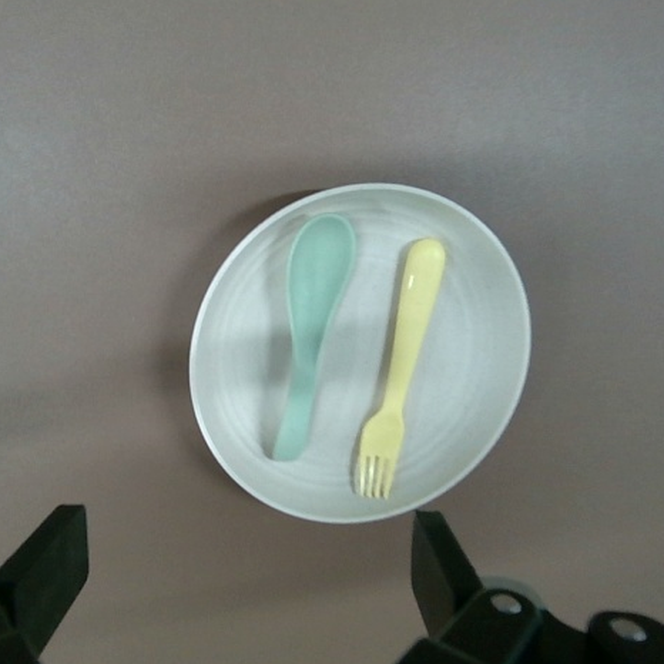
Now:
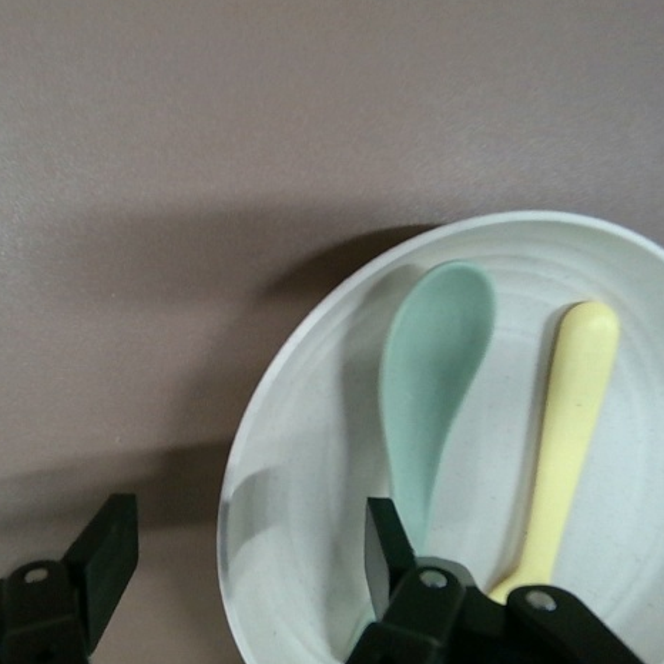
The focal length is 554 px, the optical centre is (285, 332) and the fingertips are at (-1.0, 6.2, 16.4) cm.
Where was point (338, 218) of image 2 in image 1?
[263, 185]
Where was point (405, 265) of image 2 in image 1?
[300, 215]
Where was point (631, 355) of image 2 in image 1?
[458, 273]
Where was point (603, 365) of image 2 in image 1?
[434, 279]
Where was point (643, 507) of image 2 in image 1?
[469, 373]
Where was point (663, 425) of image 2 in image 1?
[480, 319]
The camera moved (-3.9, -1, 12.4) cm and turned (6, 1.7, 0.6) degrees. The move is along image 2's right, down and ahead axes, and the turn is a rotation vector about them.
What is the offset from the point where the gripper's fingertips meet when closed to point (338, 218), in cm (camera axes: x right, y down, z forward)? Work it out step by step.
Match in image 1: (263, 185)
Lens distortion: small
Without the rotation = (263, 185) rotated by (-6, -1.7, -0.6) degrees = (246, 246)
Parallax in x = 246 − 338 = -92 px
Pixels from centre = 246 − 285 = -39 px
Depth = (focal length × move right − pixels from centre × move ahead) ÷ parallax = (554 × (-3.9) − (-39) × 12.4) ÷ (-92) = (-2160.6 − (-483.6)) ÷ (-92) = -1677 ÷ (-92) = 18.2 cm
Right of the camera = (x − centre x) × depth ÷ focal length = (338 − 285) × 18.2 ÷ 554 = 1.7 cm
Down from the camera = (y − centre y) × depth ÷ focal length = (218 − 332) × 18.2 ÷ 554 = -3.7 cm
From the fingertips = (right, down, depth) − fingertips = (1.7, -3.7, 18.2) − (-1.0, 6.2, 16.4) = (2.7, -9.9, 1.8) cm
Is that point where the fingertips would close? no
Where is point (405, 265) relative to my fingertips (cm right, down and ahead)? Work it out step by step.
Match in image 1: (300, 215)
Lens distortion: small
Without the rotation = (300, 215) rotated by (-6, -1.7, -0.6) degrees = (283, 274)
Parallax in x = 283 − 405 = -122 px
Pixels from centre = 283 − 285 = -2 px
Depth = (focal length × move right − pixels from centre × move ahead) ÷ parallax = (554 × (-3.9) − (-2) × 12.4) ÷ (-122) = (-2160.6 − (-24.8)) ÷ (-122) = -2135.8 ÷ (-122) = 17.5 cm
Right of the camera = (x − centre x) × depth ÷ focal length = (405 − 285) × 17.5 ÷ 554 = 3.8 cm
Down from the camera = (y − centre y) × depth ÷ focal length = (265 − 332) × 17.5 ÷ 554 = -2.1 cm
From the fingertips = (right, down, depth) − fingertips = (3.8, -2.1, 17.5) − (-1.0, 6.2, 16.4) = (4.8, -8.3, 1.1) cm
Is that point where the fingertips would close? no
